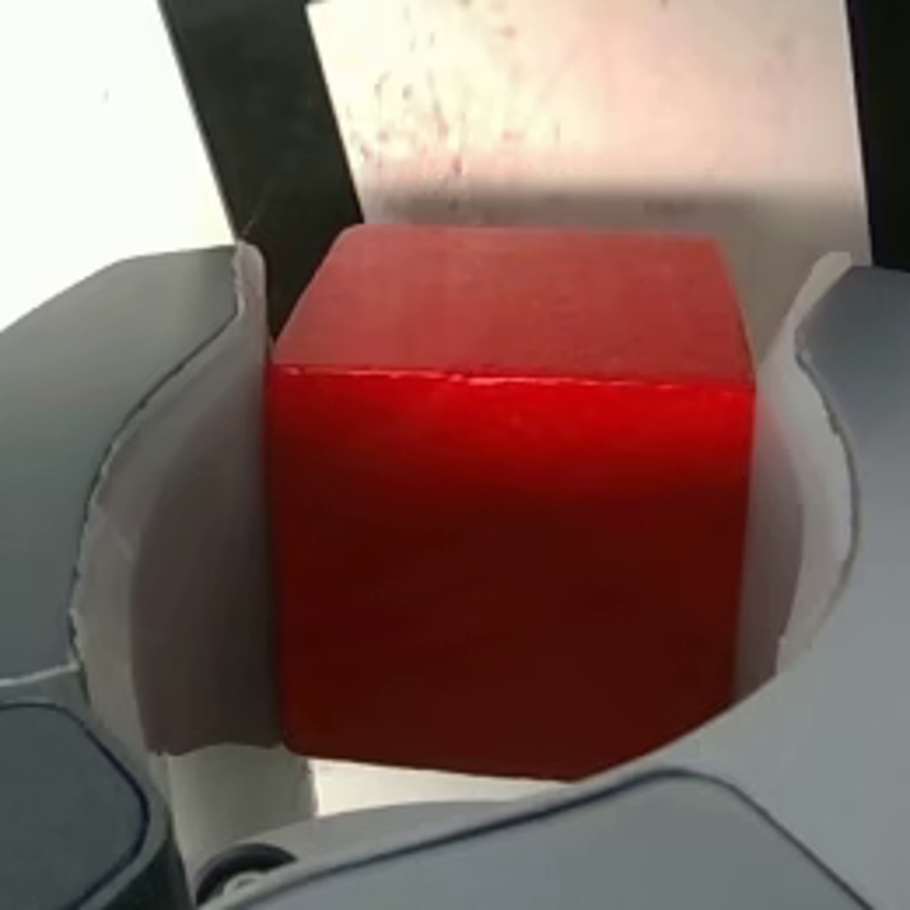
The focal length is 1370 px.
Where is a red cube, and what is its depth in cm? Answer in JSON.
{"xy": [505, 407], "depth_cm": 11.0}
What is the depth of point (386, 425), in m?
0.11
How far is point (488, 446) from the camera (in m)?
0.11
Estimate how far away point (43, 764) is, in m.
0.07
